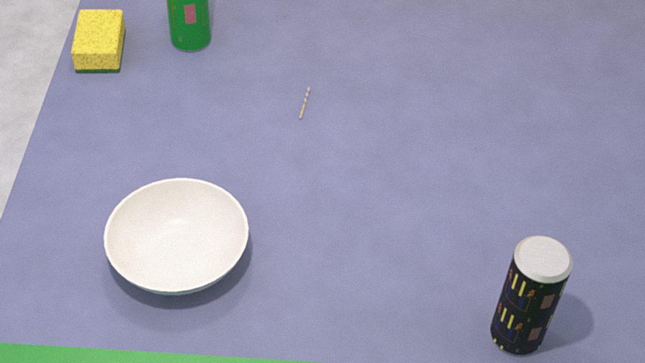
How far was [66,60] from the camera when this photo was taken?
1.171 m

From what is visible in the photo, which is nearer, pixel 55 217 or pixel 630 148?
pixel 55 217

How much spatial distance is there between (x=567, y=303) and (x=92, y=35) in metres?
0.660

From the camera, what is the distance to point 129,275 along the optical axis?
3.031ft

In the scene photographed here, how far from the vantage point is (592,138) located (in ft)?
3.643

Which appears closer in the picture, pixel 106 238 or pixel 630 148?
pixel 106 238

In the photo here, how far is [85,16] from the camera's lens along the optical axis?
3.849ft

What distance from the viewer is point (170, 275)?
37.45 inches

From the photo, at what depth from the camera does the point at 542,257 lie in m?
0.821

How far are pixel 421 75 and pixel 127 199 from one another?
0.426 m

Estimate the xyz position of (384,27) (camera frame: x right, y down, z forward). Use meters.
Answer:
(0.085, -0.209, 1.236)

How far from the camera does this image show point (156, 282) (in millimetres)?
941

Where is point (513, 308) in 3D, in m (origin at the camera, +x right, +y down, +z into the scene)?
(0.179, 0.119, 0.853)

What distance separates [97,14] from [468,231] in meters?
0.555

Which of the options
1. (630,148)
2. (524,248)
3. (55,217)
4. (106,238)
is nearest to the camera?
(524,248)

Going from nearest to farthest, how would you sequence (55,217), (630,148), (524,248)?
(524,248)
(55,217)
(630,148)

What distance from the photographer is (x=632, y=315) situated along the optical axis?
3.095ft

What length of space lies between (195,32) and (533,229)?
1.605 ft

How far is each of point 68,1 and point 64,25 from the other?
97 mm

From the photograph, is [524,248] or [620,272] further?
[620,272]

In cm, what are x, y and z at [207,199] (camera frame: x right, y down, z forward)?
(-12.5, 2.0, 99.0)

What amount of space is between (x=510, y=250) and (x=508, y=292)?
14.9 centimetres

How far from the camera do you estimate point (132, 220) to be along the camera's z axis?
0.973 meters
